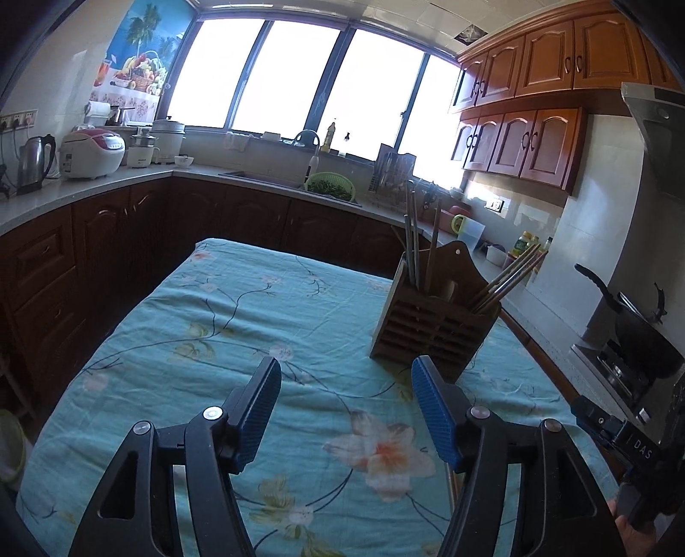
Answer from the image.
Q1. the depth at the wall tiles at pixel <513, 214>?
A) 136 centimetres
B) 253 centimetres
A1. A)

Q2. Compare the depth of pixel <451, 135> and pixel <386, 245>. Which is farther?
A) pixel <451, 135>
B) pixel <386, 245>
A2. A)

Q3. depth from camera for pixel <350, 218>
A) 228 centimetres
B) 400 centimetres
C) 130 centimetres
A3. C)

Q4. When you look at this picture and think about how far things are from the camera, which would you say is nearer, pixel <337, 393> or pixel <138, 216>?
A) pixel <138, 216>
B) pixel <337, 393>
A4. B)

